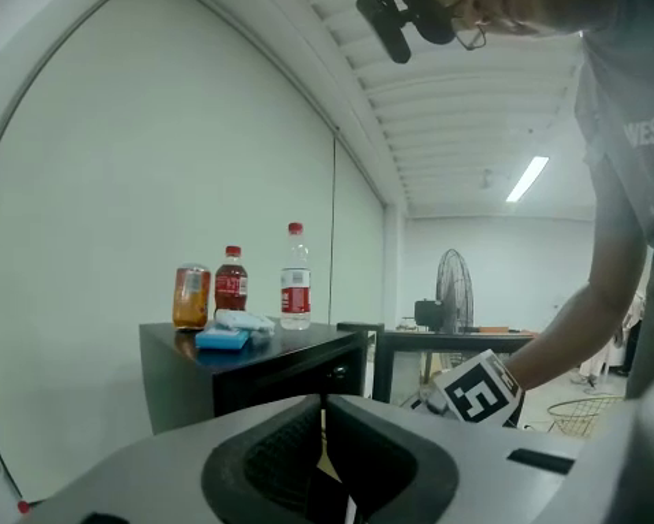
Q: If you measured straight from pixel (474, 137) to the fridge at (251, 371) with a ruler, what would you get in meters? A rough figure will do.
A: ~2.5 m
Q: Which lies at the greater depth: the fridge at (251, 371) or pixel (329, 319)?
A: Pixel (329, 319)
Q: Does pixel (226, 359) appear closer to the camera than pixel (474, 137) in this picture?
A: Yes
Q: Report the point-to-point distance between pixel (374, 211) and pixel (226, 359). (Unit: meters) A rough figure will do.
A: ~2.5 m
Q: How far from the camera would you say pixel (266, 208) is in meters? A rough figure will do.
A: ~1.0 m
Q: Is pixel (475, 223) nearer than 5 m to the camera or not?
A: Yes
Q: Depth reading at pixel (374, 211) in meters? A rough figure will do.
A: ~2.5 m
